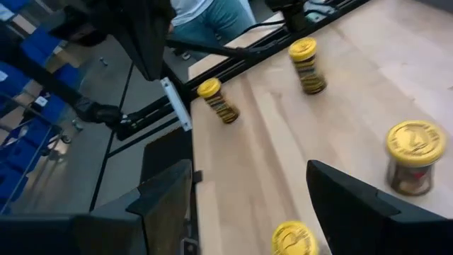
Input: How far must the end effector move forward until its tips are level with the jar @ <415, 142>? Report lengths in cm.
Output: 11.7
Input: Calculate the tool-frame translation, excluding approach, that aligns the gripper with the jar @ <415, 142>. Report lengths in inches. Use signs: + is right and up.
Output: [+7.2, -1.6]
